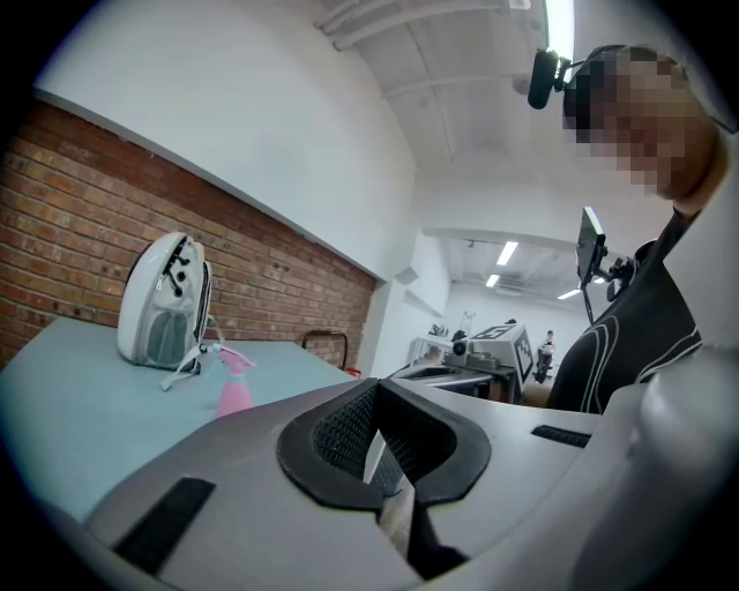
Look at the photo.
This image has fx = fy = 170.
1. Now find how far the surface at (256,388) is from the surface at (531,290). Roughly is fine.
679 centimetres
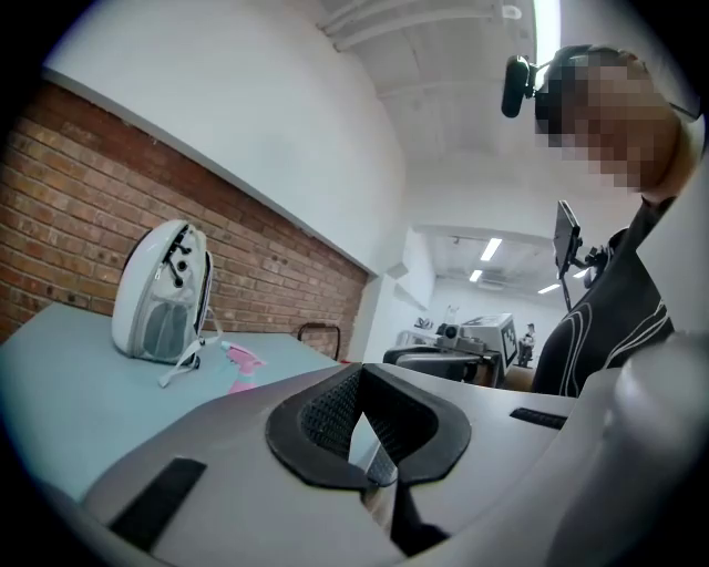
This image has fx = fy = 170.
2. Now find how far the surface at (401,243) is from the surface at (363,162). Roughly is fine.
90 centimetres
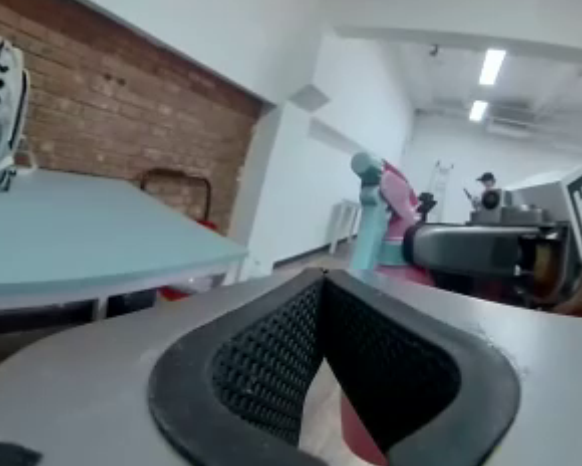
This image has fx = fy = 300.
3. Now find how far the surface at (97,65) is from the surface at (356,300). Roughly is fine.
142 centimetres
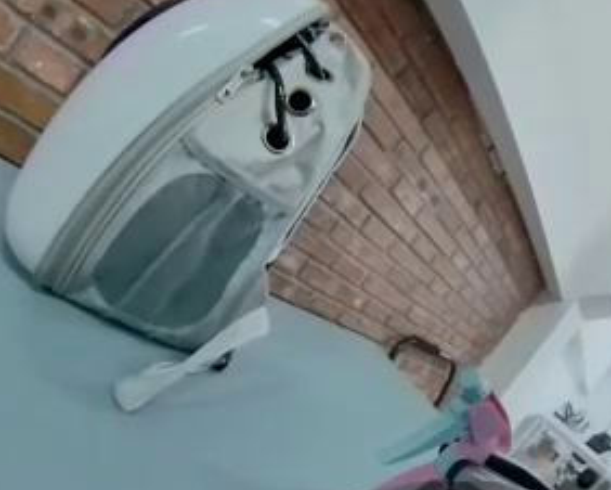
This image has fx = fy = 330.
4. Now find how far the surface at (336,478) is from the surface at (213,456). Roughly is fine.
15 centimetres
